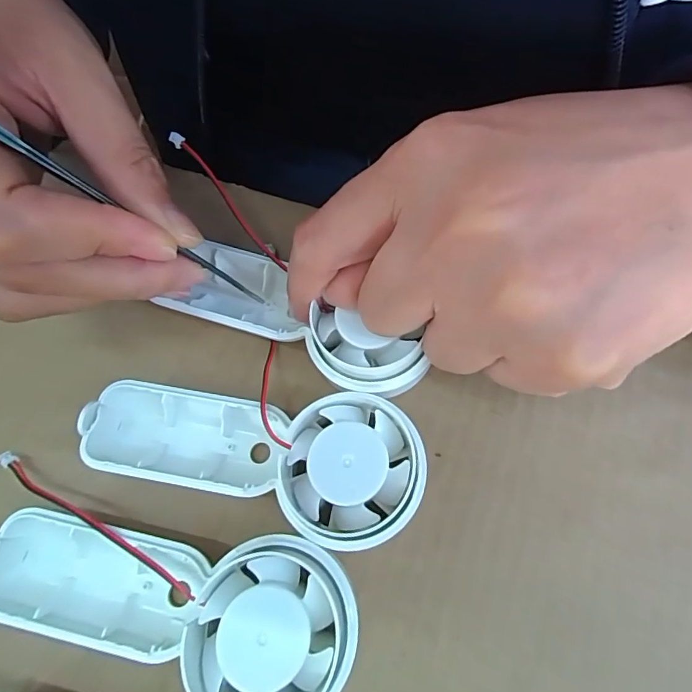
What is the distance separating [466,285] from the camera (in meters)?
0.109

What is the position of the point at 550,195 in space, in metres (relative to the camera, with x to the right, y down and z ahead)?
(0.045, -0.033, 0.098)

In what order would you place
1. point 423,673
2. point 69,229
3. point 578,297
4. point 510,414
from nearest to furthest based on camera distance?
point 578,297
point 69,229
point 423,673
point 510,414

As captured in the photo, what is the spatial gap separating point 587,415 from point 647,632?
0.067m

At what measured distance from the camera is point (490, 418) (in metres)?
0.167

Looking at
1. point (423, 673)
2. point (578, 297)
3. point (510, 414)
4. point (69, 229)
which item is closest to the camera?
point (578, 297)

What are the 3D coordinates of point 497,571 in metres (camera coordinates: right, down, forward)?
(0.049, 0.072, 0.151)

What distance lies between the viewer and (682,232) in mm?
98

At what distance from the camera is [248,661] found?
127 mm

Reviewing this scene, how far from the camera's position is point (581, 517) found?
0.155m

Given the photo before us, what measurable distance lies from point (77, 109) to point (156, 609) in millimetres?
152

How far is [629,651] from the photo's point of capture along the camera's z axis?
0.466 ft

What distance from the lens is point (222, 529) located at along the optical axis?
0.544 ft

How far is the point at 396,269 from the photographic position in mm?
123

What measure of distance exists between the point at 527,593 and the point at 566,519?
0.027 m

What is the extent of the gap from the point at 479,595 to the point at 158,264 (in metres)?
0.144

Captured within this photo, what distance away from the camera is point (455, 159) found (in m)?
0.107

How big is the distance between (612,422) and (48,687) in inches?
7.83

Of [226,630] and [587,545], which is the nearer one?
[226,630]

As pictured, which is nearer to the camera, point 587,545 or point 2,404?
point 587,545

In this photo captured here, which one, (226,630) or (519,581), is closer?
(226,630)

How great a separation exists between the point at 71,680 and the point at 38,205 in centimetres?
13.9

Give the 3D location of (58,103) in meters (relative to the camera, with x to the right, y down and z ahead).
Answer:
(-0.082, -0.070, 0.137)
